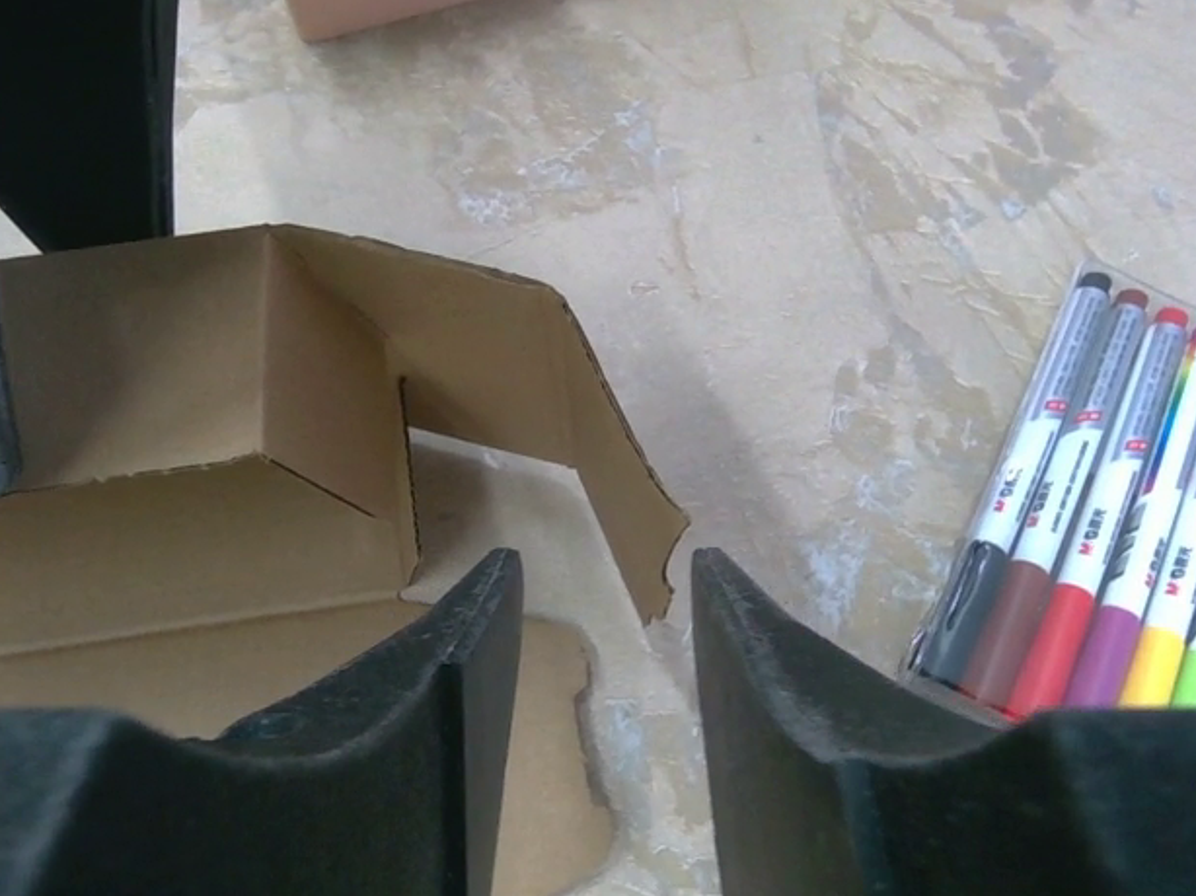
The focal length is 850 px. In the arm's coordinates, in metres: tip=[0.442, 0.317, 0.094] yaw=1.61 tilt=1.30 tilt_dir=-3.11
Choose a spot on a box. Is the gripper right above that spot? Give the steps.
Box: pixel (1167, 565)
Where the gripper would land: (600, 654)
Gap right in the image: about 0.151 m
Gap up in the image: about 0.021 m
Image right, in the arm's axes = (cos(yaw), sin(yaw)) = (cos(1.61), sin(1.61)) = (-0.039, 0.999)
Image up, in the arm's axes = (-sin(yaw), cos(yaw)) = (-0.999, -0.039)
Move = gap right * image right + gap up * image up = 0.151 * (-0.039, 0.999) + 0.021 * (-0.999, -0.039) = (-0.027, 0.150) m
Goal = tip + move = (0.442, 0.317) + (-0.027, 0.150) = (0.415, 0.467) m
Length of the move = sqrt((-0.027)^2 + 0.150^2) = 0.152 m
Lined up (within 0.02 m)? 0.152 >= 0.02, so no
